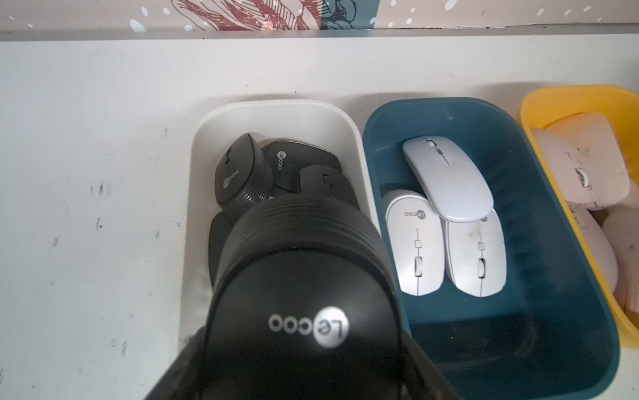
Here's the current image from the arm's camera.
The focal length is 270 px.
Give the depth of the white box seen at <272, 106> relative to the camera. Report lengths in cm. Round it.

About 27 cm.

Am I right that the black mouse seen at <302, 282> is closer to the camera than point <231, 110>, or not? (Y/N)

Y.

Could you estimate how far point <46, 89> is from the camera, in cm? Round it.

About 31 cm.

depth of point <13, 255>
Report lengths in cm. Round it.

About 24 cm.

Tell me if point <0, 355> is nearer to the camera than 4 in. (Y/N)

N.

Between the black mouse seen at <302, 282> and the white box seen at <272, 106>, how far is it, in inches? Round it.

About 9 in.

